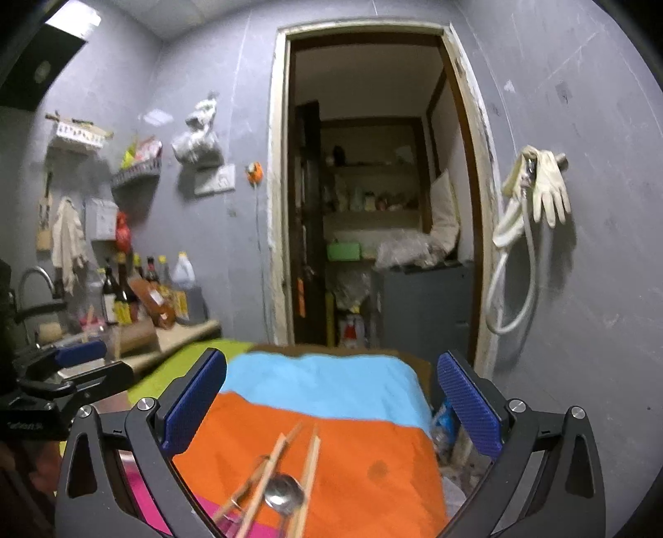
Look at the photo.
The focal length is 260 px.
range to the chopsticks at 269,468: 0.2 m
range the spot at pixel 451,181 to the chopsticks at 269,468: 1.7 m
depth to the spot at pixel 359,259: 2.0 m
